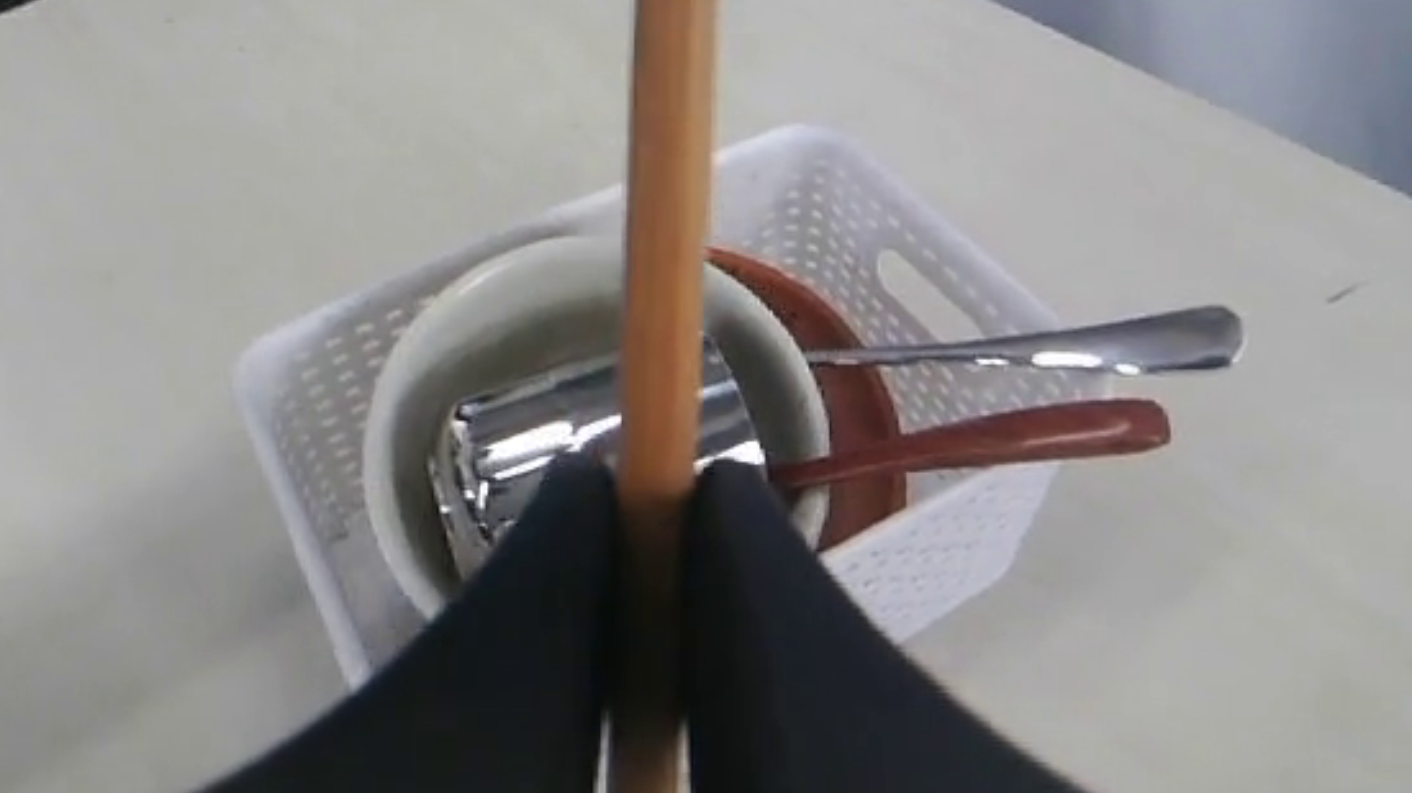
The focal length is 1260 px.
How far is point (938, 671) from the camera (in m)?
0.383
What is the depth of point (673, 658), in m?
0.095
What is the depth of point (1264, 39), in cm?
77.7
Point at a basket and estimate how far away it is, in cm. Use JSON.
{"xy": [802, 201], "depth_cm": 44.7}
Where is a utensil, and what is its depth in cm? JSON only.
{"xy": [1092, 427], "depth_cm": 31.6}
